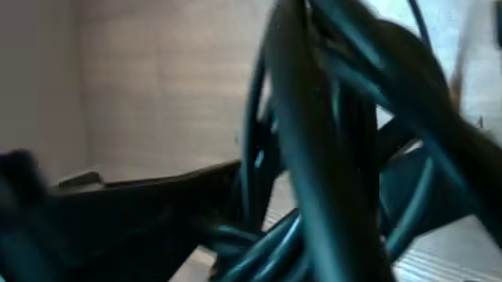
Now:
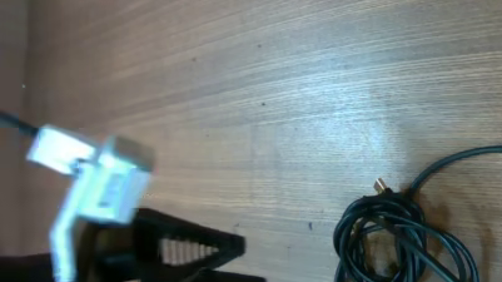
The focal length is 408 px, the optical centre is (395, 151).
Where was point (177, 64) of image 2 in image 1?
out of view
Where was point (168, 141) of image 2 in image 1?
[259, 17]
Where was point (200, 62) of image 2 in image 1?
out of view
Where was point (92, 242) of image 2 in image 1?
moved
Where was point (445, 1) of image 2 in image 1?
out of view
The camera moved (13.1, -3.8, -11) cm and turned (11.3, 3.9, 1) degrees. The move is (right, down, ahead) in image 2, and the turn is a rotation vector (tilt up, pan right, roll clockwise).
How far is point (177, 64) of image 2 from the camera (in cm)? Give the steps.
In image 1: out of view, so can't triangulate
Depth by eye ≈ 53.8 cm
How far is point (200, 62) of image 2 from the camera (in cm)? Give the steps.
In image 1: out of view, so can't triangulate
Depth by eye ≈ 51.3 cm
